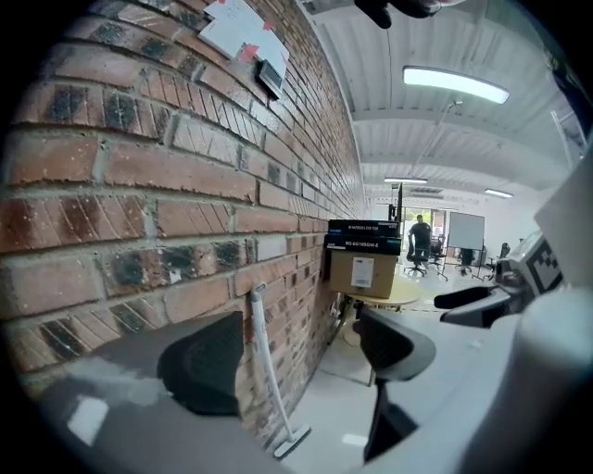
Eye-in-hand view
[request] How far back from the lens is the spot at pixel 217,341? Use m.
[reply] About 0.071 m from the camera.
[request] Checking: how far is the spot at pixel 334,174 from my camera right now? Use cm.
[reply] 78.5 cm from the camera.
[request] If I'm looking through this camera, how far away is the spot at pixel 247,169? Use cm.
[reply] Roughly 23.9 cm from the viewpoint.
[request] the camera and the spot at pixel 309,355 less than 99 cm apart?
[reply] yep
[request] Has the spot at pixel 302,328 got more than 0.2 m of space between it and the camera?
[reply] yep
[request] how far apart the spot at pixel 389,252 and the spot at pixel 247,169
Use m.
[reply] 0.629 m
